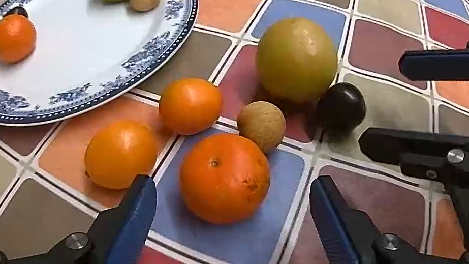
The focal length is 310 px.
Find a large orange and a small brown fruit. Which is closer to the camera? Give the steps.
Large orange: pixel (226, 172), depth ≈ 12.6 cm
Small brown fruit: pixel (260, 121), depth ≈ 15.7 cm
Compare the depths: 12.6 < 15.7
Closer to the camera: large orange
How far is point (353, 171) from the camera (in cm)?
16.3
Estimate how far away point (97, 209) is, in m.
0.146
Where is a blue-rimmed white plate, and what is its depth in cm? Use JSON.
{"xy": [96, 48], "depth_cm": 22.2}
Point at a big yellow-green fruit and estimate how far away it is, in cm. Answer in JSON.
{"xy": [296, 57], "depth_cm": 16.4}
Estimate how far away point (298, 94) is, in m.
0.170
